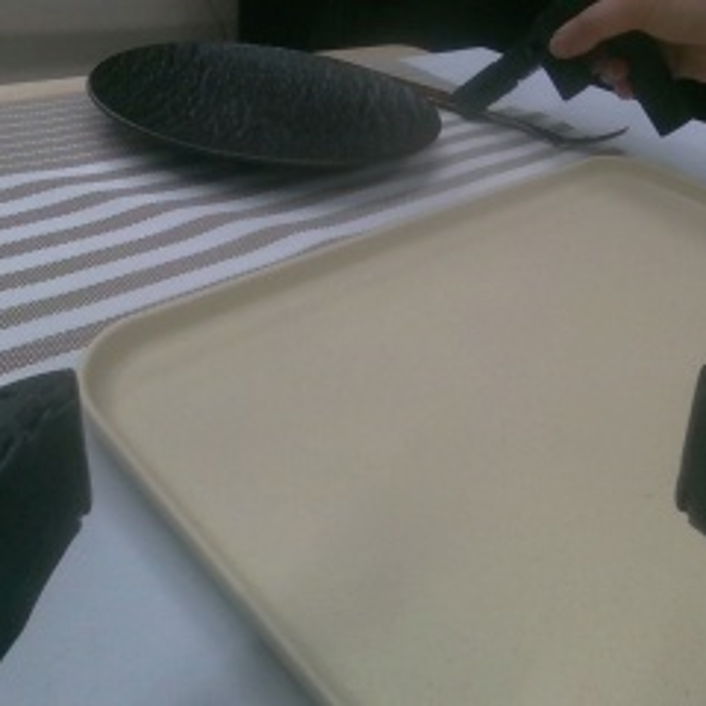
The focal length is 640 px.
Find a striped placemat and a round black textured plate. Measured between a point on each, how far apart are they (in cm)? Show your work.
Striped placemat: at (42, 225), depth ≈ 27.7 cm
Round black textured plate: at (260, 104), depth ≈ 41.3 cm
Gap in the image plane ≈ 13.4 cm
Depth gap = 41.3 - 27.7 = 13.6 cm
Straight-line distance = sqrt(gap in the image plane^2 + depth gap^2) = sqrt(13.4^2 + 13.6^2) = 19.1 cm
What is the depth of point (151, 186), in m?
0.32
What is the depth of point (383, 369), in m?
0.23
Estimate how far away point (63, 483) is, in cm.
8.4
